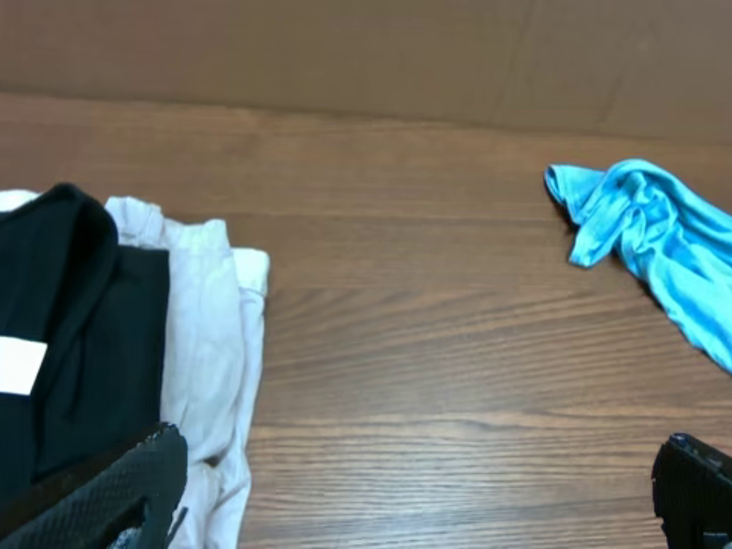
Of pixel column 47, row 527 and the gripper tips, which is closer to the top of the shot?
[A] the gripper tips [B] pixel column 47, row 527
A
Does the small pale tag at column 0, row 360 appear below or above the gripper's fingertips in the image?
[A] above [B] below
A
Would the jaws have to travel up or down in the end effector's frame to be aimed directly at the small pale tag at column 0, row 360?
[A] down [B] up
A
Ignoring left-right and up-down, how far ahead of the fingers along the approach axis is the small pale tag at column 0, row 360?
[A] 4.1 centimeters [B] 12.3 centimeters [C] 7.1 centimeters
B
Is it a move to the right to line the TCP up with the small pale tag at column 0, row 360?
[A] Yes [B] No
B
